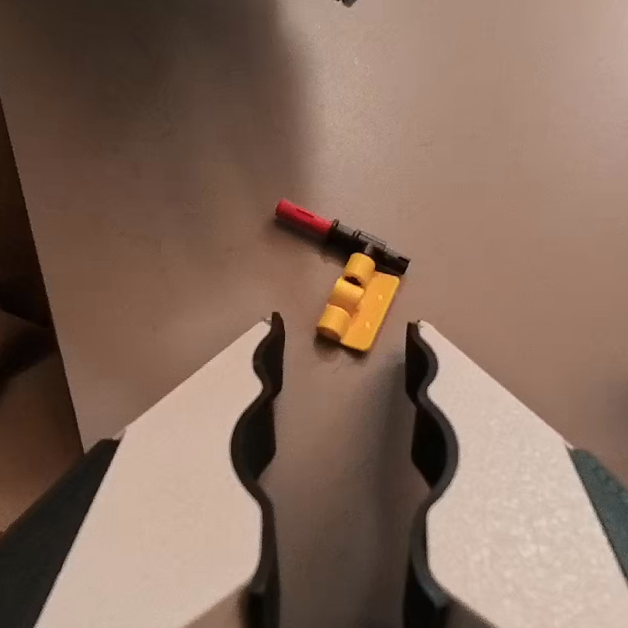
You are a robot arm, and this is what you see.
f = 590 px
> How much distance separates the camera from the spot at pixel (116, 198)? I need it in m. Digits only.
0.171
> How much distance separates the camera from the spot at pixel (179, 148)? I need it in m. Digits only.
0.179
> How much distance separates the camera from the spot at pixel (64, 110)? I need it in m. Digits only.
0.179
> How much distance separates the camera from the spot at pixel (614, 389)? I need it in m. Digits only.
0.162
> How much distance separates the camera from the spot at pixel (451, 568)? I need it in m. Digits only.
0.069
> How much distance separates the camera from the spot at pixel (287, 75)? I need it in m. Digits only.
0.193
